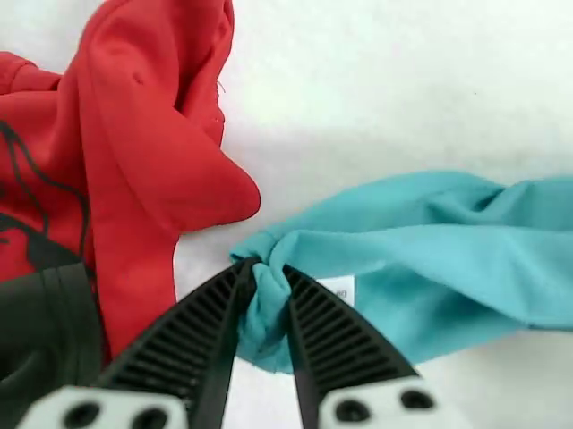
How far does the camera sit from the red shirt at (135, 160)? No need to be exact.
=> about 15 cm
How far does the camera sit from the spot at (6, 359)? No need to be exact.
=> about 17 cm
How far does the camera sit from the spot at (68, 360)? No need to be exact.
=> about 19 cm
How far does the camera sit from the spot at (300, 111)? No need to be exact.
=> about 19 cm
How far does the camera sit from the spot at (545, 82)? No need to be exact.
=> about 19 cm
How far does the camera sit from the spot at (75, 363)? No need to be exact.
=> about 19 cm
